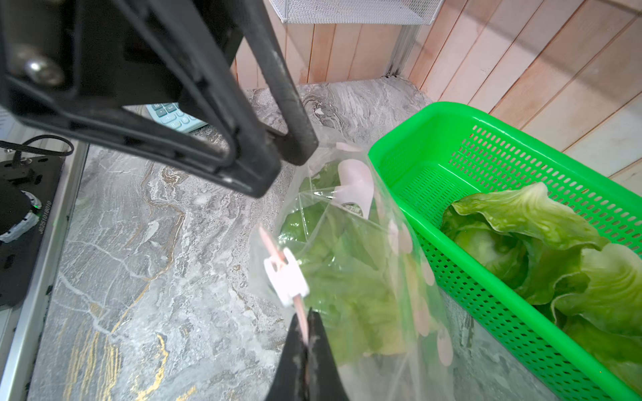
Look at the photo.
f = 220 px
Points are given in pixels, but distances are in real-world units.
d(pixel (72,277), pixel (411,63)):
78.6 cm
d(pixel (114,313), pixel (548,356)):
42.5 cm
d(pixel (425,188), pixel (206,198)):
35.0 cm
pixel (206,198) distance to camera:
32.2 cm
